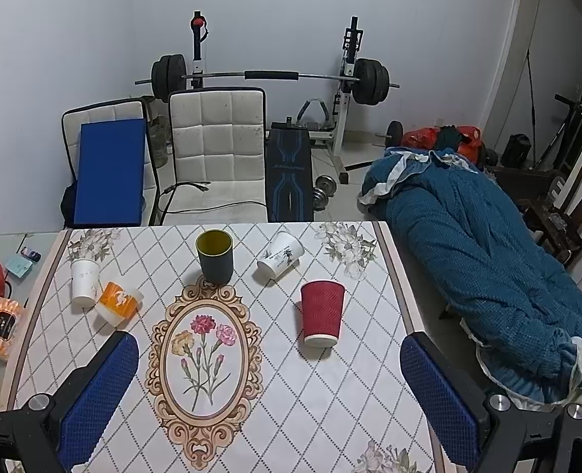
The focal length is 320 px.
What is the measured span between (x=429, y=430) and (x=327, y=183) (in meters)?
1.663

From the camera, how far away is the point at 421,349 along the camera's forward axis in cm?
9.5

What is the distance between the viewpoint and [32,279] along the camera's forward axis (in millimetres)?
587

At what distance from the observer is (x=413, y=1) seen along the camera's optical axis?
1.678 m

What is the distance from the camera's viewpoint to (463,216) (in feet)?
4.728

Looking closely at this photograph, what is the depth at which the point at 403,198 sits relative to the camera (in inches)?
63.92

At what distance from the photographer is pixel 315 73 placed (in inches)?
81.60

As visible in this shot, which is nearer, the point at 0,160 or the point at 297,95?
the point at 0,160

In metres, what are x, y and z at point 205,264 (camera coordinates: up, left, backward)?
(-0.053, 0.164, -0.593)

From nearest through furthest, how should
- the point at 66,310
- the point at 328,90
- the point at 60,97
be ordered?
1. the point at 66,310
2. the point at 60,97
3. the point at 328,90

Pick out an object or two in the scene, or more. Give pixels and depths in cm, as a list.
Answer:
- green cup [214,256]: 57.0 cm

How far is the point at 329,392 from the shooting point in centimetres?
50.7

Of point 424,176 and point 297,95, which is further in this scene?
point 297,95

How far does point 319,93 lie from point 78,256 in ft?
6.667

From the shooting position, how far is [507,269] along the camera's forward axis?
3.790 ft

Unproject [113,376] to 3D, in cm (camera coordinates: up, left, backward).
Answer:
(-4.6, 5.7, -8.4)

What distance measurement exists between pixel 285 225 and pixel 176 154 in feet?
2.433

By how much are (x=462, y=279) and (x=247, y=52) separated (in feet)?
6.187
